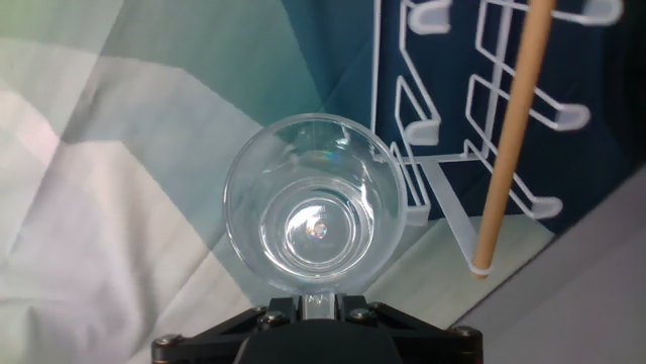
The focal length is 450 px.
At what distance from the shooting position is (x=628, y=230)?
24.73 inches

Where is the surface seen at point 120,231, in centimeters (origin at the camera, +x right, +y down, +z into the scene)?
(-24.4, 6.3, 54.4)

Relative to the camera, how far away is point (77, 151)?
1.593 ft

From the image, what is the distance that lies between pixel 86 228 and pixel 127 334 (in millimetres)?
178

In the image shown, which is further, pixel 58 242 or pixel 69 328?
pixel 69 328

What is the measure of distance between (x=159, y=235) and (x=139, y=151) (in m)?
0.116

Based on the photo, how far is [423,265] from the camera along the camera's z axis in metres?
0.616

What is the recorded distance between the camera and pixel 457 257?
24.10 inches

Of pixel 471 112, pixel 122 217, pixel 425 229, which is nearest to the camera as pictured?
pixel 471 112

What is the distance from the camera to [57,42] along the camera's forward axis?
1.398ft

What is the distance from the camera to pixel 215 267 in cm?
59.0

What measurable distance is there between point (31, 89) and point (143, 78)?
109 mm

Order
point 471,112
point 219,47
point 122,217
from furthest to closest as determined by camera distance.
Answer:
point 122,217 → point 471,112 → point 219,47

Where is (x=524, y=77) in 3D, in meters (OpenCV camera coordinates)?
(0.123, -0.062, 0.285)

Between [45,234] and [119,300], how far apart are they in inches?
4.98

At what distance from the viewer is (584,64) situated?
1.582 feet

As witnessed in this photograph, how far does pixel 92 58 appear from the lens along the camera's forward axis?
1.431 ft

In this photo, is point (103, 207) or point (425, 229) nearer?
point (103, 207)

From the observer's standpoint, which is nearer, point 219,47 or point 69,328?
point 219,47

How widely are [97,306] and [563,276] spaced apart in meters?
0.646

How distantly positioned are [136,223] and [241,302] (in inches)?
7.13

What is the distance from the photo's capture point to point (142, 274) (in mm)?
581

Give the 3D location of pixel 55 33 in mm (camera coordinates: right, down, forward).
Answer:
(-250, -132, 421)
